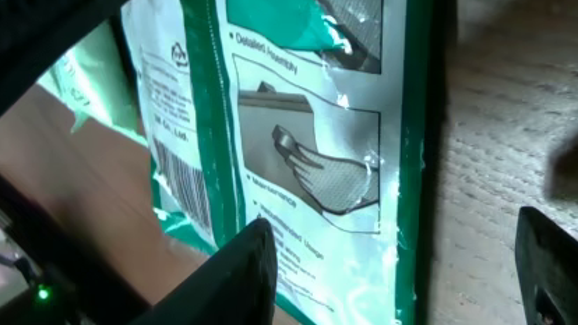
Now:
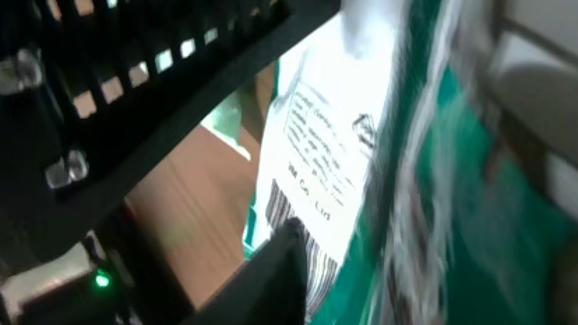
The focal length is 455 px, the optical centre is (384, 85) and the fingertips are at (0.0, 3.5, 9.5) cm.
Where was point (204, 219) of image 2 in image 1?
[130, 210]
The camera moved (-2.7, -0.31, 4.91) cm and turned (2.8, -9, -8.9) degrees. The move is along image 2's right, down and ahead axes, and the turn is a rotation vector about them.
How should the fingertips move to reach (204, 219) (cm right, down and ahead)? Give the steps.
In image 1: (130, 210)
Lens distortion: small
With the camera's turn undone = (130, 210) rotated by (-2.8, 9, 8.9) degrees = (198, 191)
Disparity in y = 191 - 219 = -28 px
Pixels from centre = 191 - 85 = 106 px
Depth = (focal length * move down - pixels from centre * move ahead) / disparity = (455 * (-0.31) - 106 * 4.91) / (-28) = (-141.05 - 520.46) / (-28) = -661.51 / (-28) = 23.6 cm
Right of the camera = (x - centre x) * depth / focal length = (204 - 384) * 23.6 / 455 = -9.3 cm
Down from the camera = (y - centre y) * depth / focal length = (219 - 85) * 23.6 / 455 = 7.0 cm
Offset = (right, down, depth) - fingertips = (-9.3, 7.0, 23.6) - (0.0, 3.5, 9.5) = (-9.3, 3.5, 14.1) cm
Between the fingers? no
